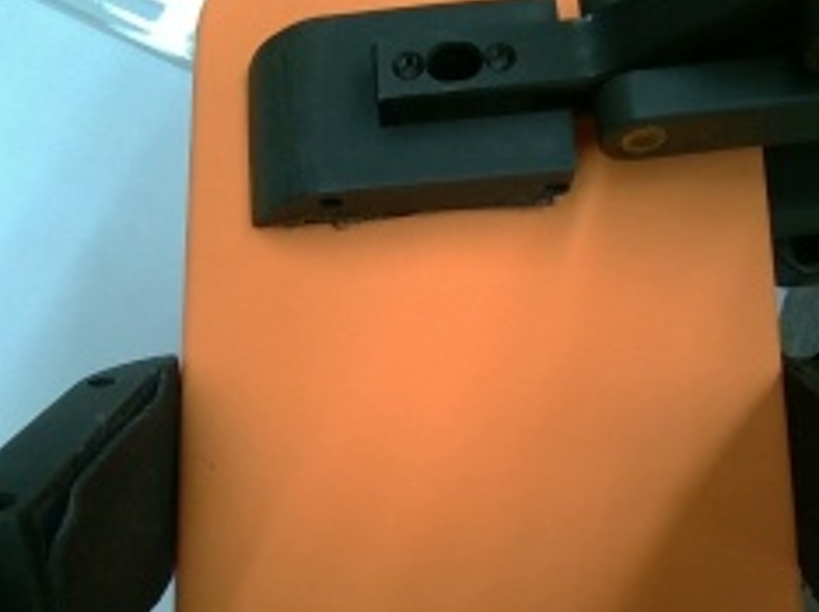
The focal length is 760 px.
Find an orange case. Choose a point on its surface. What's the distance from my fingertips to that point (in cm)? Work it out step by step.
Where the fingertips would meet: pixel (498, 416), depth ~ 11.2 cm
Orange case: pixel (488, 578), depth ~ 8.2 cm
Forward = object depth - fingertip depth = 8.2 - 11.2 = -3.0 cm
Right of the fingertips ~ -0.4 cm
Down from the fingertips ~ 1.7 cm
Straight-line distance = sqrt(forward**2 + right**2 + down**2) = sqrt((-3.0)**2 + (-0.4)**2 + 1.7**2) = 3.5 cm
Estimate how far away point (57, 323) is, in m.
0.211
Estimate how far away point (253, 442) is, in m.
0.085
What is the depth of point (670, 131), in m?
0.078
